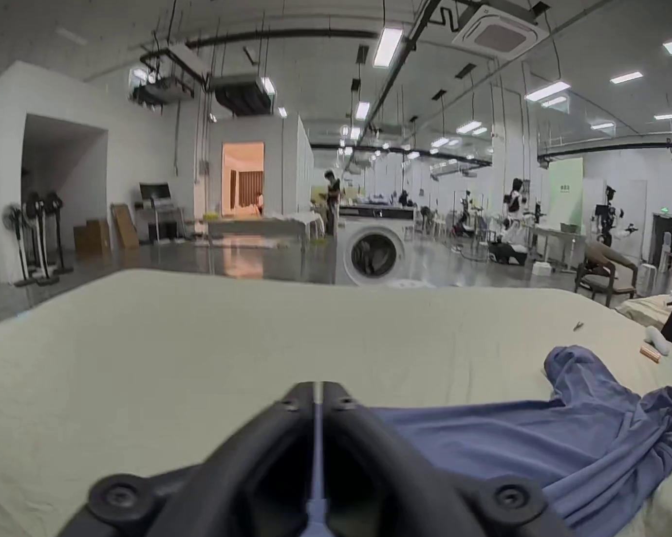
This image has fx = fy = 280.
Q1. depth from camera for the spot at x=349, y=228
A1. 80.1 in

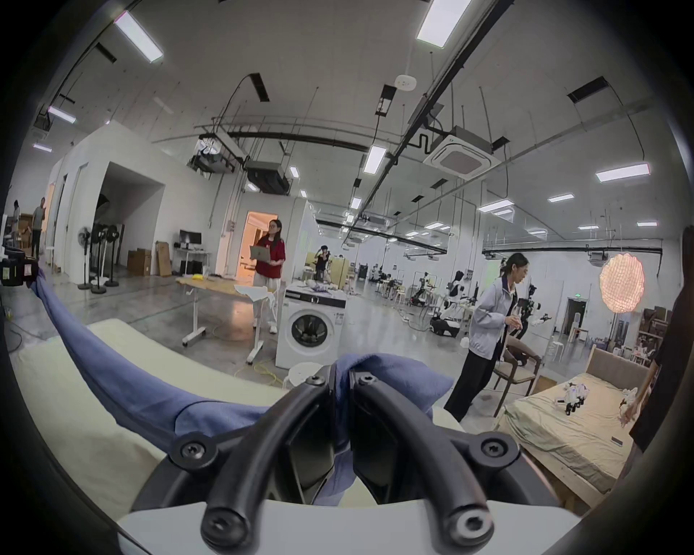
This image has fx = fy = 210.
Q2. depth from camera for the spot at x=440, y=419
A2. 28.7 in

